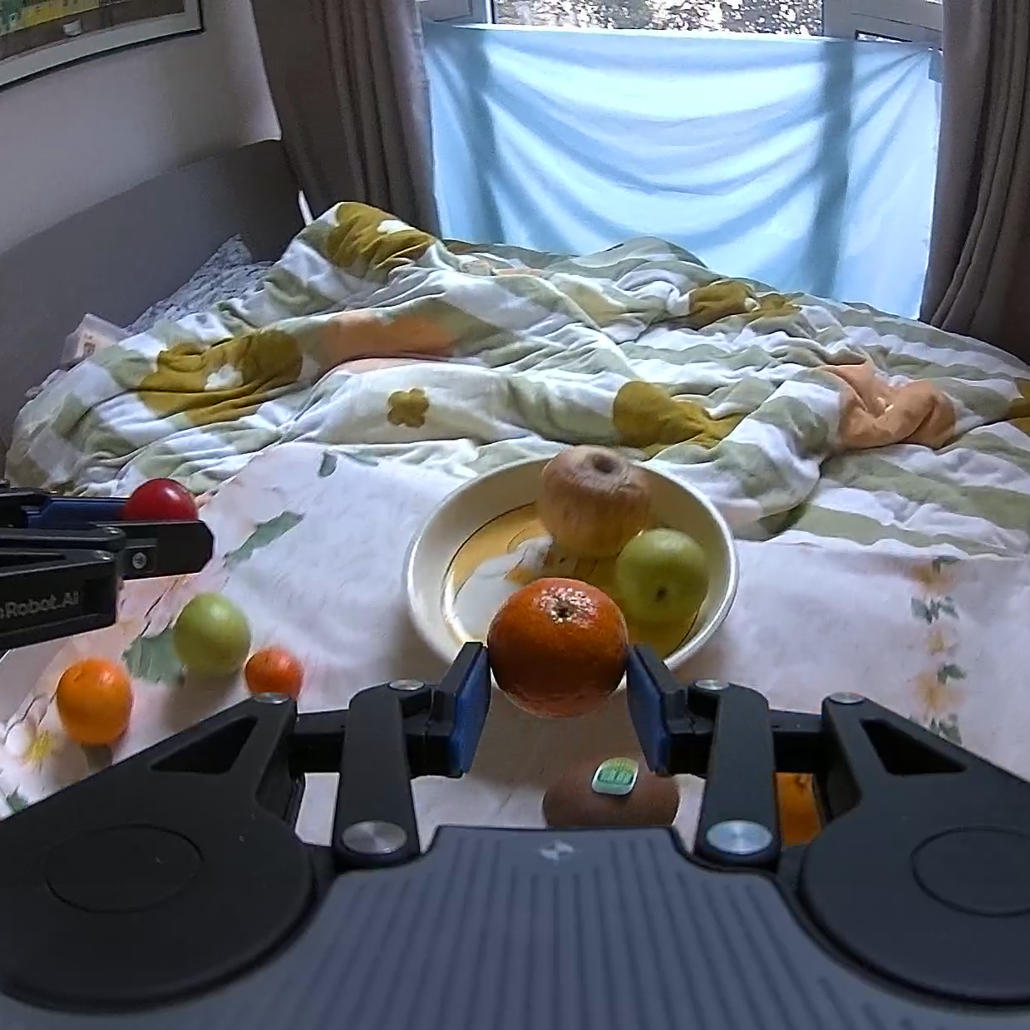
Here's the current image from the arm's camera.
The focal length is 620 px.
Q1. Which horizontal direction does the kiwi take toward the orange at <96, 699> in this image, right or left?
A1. Left

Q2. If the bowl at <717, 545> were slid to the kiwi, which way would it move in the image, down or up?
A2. Down

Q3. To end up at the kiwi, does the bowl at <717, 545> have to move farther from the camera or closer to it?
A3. Closer

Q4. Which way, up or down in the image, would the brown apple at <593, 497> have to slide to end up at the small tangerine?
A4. Down

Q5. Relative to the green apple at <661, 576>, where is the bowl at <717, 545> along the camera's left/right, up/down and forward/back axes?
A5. Right: 41 mm; up: 14 mm; forward: 38 mm

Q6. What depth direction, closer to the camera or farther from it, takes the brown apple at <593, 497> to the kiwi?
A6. Closer

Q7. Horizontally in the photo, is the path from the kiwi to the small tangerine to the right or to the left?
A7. Left

